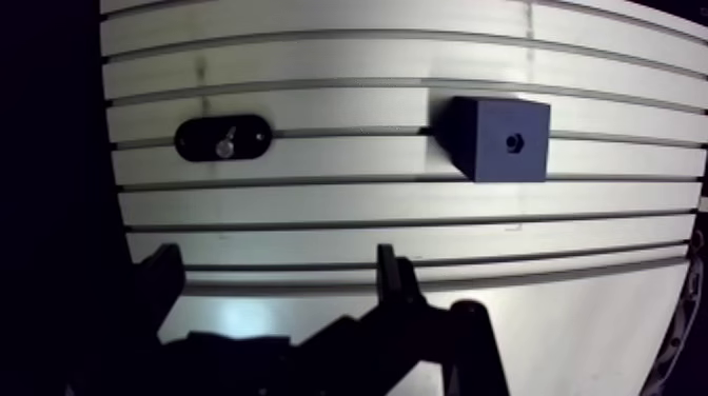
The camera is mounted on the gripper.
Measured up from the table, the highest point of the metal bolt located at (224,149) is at 2.1 inches.
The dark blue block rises 2.8 inches from the table.
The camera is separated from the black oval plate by 15.3 inches.
